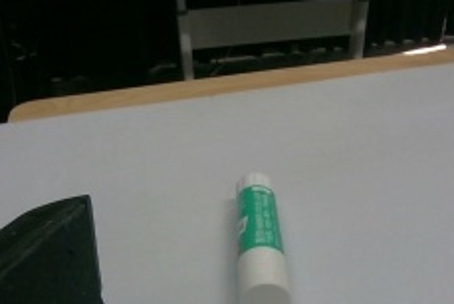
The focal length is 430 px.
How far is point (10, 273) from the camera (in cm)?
6.2
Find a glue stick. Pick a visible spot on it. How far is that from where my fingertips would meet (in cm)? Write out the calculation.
Where the fingertips would meet: pixel (304, 226), depth ~ 11.4 cm
Glue stick: pixel (262, 271), depth ~ 21.1 cm
Ahead = object depth - fingertip depth = 21.1 - 11.4 = 9.7 cm
Right of the fingertips ~ -1.2 cm
Down from the fingertips ~ 2.8 cm
Total distance = sqrt(ahead**2 + right**2 + down**2) = sqrt(9.7**2 + (-1.2)**2 + 2.8**2) = 10.2 cm
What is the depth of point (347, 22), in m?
1.87
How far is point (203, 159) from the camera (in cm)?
33.9
